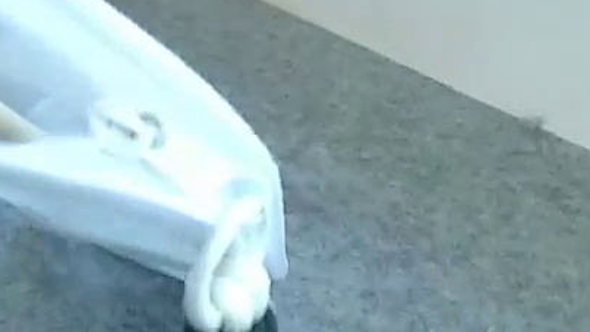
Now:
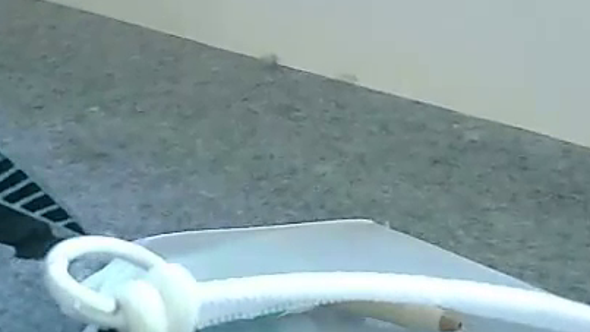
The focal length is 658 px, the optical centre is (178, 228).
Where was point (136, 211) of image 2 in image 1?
[357, 298]
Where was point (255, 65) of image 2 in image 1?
[513, 125]
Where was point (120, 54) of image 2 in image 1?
[347, 82]
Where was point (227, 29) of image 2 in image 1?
[485, 75]
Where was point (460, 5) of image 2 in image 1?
out of view
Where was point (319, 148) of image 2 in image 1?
out of view
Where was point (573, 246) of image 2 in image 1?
out of view
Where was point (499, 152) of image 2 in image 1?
out of view
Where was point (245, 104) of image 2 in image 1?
[499, 176]
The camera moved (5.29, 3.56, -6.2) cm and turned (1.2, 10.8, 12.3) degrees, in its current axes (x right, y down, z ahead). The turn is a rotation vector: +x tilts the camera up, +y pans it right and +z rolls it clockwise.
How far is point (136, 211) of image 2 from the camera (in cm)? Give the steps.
Match in image 1: (357, 298)
Lens distortion: small
Corrected for the turn = (357, 298) rotated by (-1.2, -10.8, -12.3) degrees = (242, 284)
Shift in x = 242 - 136 = 106 px
Pixels from centre = 242 - 178 = 64 px
Depth = (focal length × move right - pixels from centre × move ahead) / shift = (658 × 5.29 - 64 × (-6.2)) / 106 = (3480.82 - (-396.8)) / 106 = 3877.62 / 106 = 36.6 cm
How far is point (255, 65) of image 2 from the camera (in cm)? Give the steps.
Match in image 1: (513, 125)
Lens distortion: small
Corrected for the turn = (513, 125) rotated by (-1.2, -10.8, -12.3) degrees = (344, 94)
Shift in x = 344 - 255 = 89 px
Pixels from centre = 344 - 178 = 166 px
Depth = (focal length × move right - pixels from centre × move ahead) / shift = (658 × 5.29 - 166 × (-6.2)) / 89 = (3480.82 - (-1029.2)) / 89 = 4510.02 / 89 = 50.7 cm
